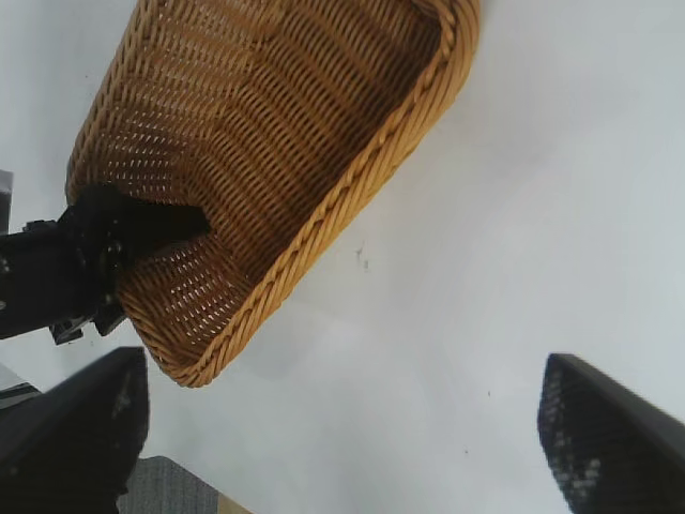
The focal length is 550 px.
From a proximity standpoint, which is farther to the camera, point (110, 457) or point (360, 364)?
point (360, 364)

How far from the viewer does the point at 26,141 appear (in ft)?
1.82

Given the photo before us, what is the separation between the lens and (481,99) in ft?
1.00

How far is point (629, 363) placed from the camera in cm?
27.5

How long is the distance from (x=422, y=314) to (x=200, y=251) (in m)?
0.17

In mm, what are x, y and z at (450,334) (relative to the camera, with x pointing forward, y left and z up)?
(326, -62, -53)

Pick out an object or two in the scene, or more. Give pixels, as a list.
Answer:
- basket (352,192)

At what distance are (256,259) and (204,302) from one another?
0.151 ft

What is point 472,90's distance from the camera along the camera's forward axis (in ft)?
1.00

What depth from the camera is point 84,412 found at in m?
0.09

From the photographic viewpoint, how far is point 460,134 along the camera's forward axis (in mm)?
312

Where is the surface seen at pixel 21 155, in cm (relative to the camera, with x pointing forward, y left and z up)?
(55.9, 32.7, 9.0)

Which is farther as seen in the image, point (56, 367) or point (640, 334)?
point (56, 367)

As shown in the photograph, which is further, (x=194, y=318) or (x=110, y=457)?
(x=194, y=318)

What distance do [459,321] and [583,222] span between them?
89mm

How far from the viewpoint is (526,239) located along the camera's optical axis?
29.7 centimetres

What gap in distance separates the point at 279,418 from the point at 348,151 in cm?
20.6

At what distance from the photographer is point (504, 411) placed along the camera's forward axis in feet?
1.02
